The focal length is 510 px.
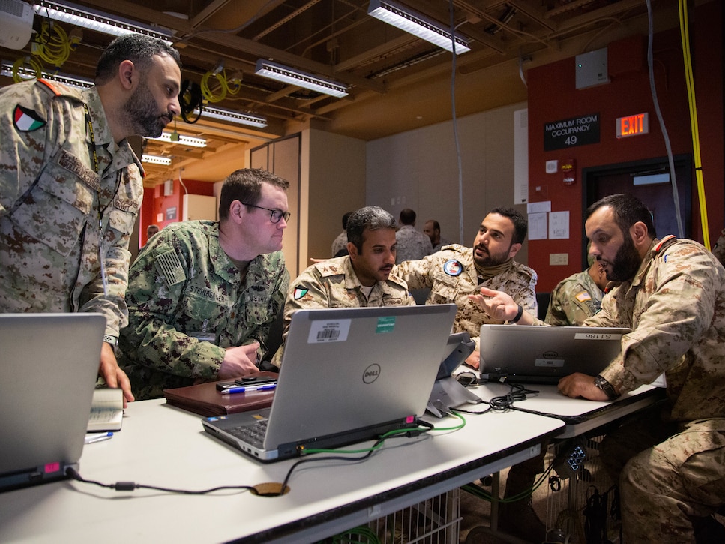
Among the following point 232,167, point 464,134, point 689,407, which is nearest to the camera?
point 689,407

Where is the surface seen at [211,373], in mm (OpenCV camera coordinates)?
(-480, 321, 1614)

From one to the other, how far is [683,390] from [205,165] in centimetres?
1087

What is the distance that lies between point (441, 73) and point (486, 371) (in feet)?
16.5

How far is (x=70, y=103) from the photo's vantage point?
52.6 inches

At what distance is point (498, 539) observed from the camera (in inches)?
79.9

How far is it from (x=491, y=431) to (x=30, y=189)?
1288mm

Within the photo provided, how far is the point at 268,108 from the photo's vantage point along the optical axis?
7.86 m

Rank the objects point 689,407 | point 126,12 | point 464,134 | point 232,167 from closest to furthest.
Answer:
point 689,407, point 126,12, point 464,134, point 232,167

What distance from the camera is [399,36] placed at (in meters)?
5.59

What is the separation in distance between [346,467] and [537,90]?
5006 millimetres

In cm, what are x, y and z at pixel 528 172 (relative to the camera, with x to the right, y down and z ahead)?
(163, -97, 511)

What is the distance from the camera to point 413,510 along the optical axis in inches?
56.1

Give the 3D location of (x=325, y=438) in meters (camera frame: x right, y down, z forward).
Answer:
(-0.07, 0.33, 1.03)

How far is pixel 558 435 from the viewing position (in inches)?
50.2

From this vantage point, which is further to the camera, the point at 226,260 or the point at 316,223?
the point at 316,223

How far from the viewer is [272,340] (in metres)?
2.05

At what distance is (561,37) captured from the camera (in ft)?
16.6

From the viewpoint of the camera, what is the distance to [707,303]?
1.62m

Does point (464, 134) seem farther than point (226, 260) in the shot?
Yes

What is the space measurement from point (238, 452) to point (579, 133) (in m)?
4.65

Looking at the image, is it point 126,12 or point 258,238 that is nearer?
point 258,238

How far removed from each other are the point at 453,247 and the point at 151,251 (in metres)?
1.76
